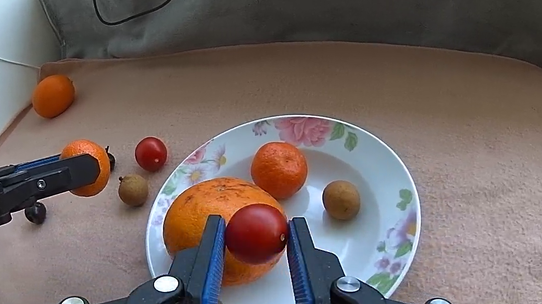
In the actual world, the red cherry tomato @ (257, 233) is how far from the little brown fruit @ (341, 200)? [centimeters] 10.2
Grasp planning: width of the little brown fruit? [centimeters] 2.5
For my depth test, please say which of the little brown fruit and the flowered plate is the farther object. little brown fruit
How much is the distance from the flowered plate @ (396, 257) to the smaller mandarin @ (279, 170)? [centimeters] 9.8
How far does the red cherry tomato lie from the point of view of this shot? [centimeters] 11.1
